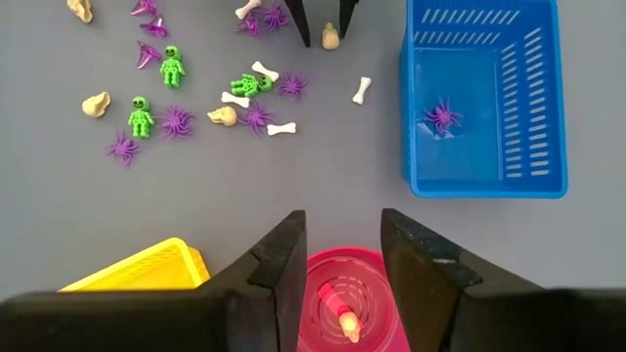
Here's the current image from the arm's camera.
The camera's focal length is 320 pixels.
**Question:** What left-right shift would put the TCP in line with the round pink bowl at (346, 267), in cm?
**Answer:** 1.9 cm to the right

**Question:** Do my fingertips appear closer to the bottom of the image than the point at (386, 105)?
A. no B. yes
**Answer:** B

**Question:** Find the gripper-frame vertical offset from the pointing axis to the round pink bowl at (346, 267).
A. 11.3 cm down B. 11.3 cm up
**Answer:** A

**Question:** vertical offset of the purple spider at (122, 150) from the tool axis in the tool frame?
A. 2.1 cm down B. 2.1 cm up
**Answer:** A

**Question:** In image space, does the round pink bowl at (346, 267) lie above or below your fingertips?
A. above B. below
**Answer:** B

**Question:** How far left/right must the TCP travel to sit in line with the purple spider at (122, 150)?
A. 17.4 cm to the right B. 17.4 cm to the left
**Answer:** B

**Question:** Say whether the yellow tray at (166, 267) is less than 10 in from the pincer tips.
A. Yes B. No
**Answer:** A

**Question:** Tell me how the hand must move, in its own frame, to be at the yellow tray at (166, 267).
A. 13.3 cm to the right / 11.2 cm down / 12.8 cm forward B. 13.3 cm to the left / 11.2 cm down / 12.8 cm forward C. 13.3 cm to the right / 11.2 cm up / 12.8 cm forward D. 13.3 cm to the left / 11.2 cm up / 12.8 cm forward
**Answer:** B

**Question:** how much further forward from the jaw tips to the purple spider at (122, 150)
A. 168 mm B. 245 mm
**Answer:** A

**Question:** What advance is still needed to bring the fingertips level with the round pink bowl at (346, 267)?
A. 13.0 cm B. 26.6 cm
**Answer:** A

